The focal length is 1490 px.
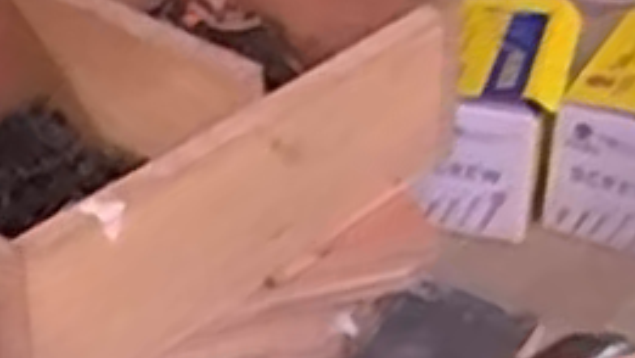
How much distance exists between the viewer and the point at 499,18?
1030 mm

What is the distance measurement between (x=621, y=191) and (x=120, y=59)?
0.353 metres

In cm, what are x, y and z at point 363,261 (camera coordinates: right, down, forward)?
(2.6, 4.7, 85.8)

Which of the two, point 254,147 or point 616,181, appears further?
point 616,181

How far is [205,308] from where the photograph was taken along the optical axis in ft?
2.427

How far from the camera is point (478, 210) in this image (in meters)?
1.002

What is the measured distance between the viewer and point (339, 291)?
85.2 centimetres

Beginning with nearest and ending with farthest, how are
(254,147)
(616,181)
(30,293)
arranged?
(30,293)
(254,147)
(616,181)

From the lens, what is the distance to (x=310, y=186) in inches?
31.13

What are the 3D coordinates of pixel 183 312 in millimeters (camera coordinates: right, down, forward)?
(-66, 66, 730)

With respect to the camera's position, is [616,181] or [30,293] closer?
[30,293]

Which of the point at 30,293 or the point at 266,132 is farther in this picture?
the point at 266,132

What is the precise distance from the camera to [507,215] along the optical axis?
3.281 feet

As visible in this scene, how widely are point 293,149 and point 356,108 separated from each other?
49 mm

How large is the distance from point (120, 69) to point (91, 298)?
6.59 inches

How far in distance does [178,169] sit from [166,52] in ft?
0.278

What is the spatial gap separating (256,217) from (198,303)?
2.19 inches

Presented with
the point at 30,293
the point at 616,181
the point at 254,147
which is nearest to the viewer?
the point at 30,293

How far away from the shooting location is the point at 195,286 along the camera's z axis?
0.731 metres

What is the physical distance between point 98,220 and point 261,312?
0.505ft

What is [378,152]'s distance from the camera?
2.748ft

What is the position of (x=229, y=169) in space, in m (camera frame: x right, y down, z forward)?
(-0.044, -0.005, 0.746)

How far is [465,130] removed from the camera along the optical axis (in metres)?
0.971
